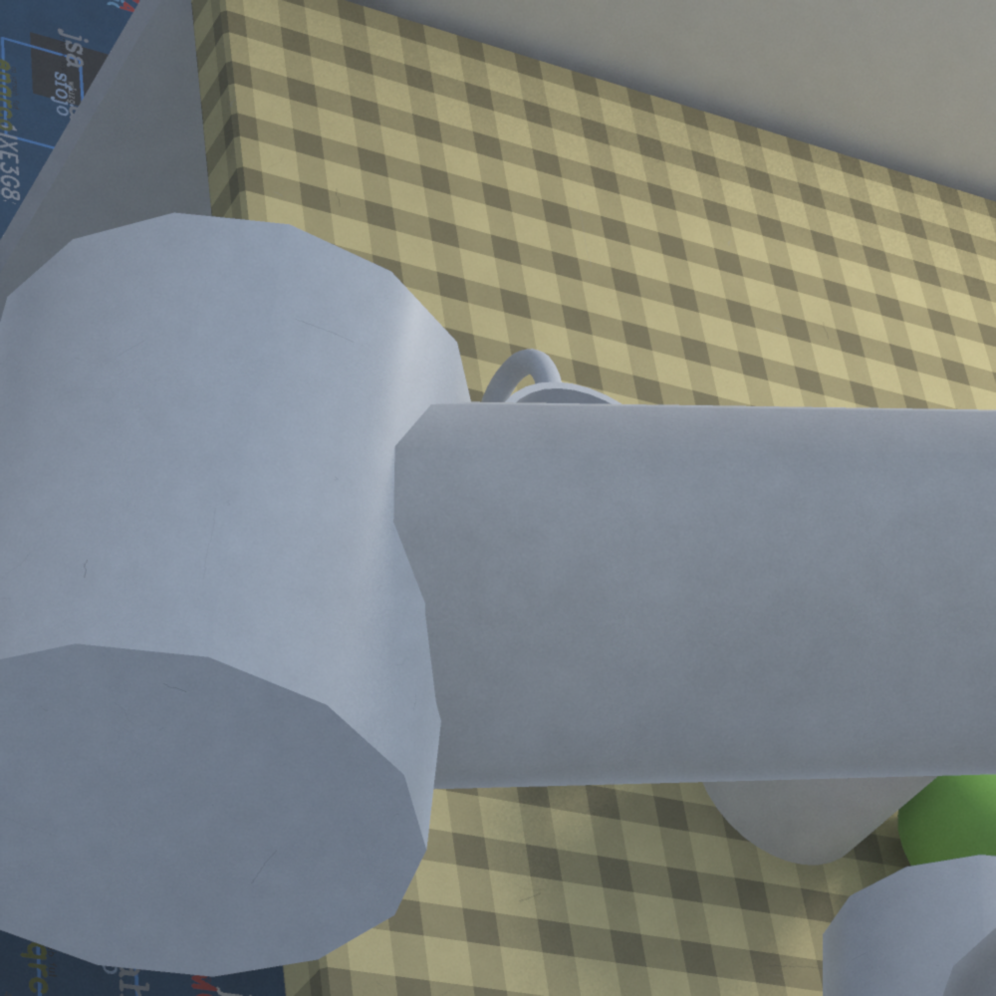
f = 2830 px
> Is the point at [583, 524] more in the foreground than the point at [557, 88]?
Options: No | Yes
Yes
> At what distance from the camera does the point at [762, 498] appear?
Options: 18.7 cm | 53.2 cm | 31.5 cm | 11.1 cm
53.2 cm
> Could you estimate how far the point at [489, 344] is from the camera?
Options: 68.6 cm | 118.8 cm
118.8 cm
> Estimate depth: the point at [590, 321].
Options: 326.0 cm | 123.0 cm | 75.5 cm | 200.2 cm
123.0 cm
